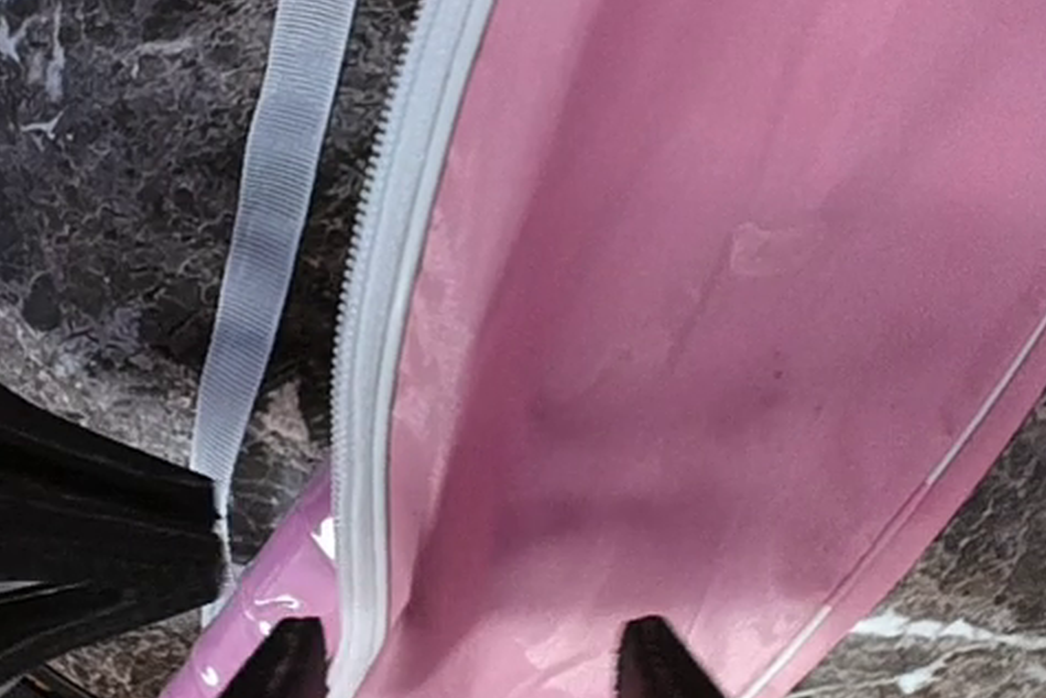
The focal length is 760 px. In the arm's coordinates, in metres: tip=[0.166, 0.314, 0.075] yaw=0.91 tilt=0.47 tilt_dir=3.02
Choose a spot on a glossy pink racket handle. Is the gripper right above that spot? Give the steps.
Glossy pink racket handle: at (291, 577)
Spot straight below the gripper: (538, 522)
Error right in the image ≈ -0.048 m
Error up in the image ≈ -0.012 m
Image right, in the arm's axes = (cos(yaw), sin(yaw)) = (cos(0.91), sin(0.91)) = (0.614, 0.790)
Image up, in the arm's axes = (-sin(yaw), cos(yaw)) = (-0.790, 0.614)
Move = error right · image right + error up · image up = -0.048 · (0.614, 0.790) + (-0.012) · (-0.790, 0.614) = (-0.020, -0.045) m
New position = tip + move = (0.166, 0.314) + (-0.020, -0.045) = (0.146, 0.269) m
Distance to move = √((-0.020)² + (-0.045)²) = 0.049 m
Lined up (within 0.02 m)? 0.049 ≥ 0.02, so no
